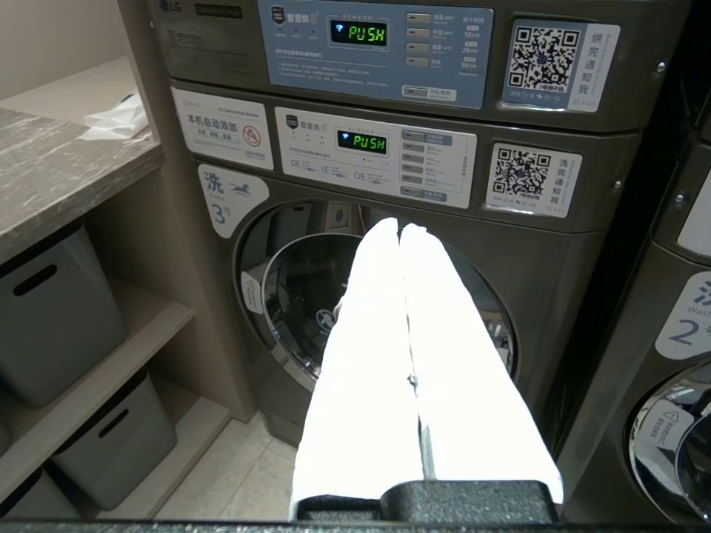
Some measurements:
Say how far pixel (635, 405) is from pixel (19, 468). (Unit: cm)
105.5
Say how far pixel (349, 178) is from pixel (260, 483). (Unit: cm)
94.5
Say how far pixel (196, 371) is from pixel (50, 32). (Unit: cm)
88.6
